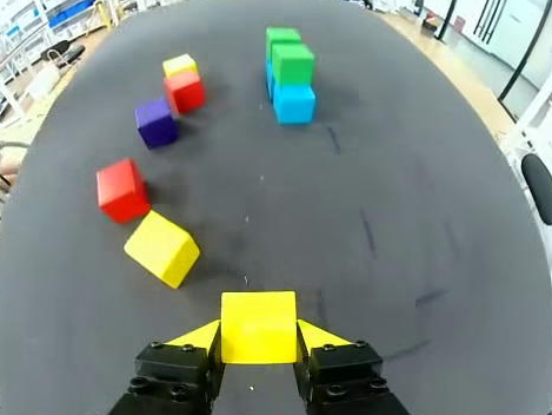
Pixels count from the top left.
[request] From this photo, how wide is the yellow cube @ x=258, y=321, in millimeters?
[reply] approx. 31 mm
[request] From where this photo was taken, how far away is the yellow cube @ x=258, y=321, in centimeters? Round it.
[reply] approx. 10 cm
